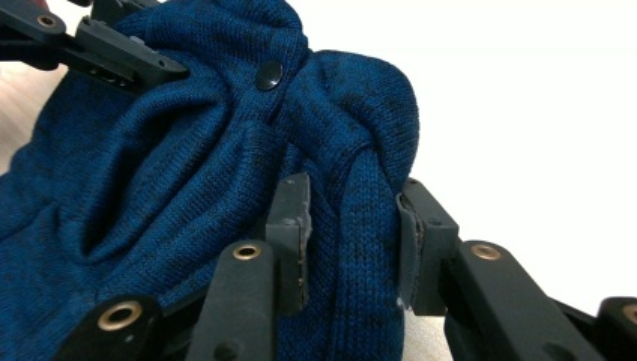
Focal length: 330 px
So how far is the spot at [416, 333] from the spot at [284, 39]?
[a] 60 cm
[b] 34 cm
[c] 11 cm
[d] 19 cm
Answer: c
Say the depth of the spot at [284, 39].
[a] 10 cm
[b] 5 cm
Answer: a
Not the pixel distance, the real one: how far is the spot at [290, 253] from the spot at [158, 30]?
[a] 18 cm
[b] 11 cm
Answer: b
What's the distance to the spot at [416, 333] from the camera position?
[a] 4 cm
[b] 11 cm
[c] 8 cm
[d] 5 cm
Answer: b
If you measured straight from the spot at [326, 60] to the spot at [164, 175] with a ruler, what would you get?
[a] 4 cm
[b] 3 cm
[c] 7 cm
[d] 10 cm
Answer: c
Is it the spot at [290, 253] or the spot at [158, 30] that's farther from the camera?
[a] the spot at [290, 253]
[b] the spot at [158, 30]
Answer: b
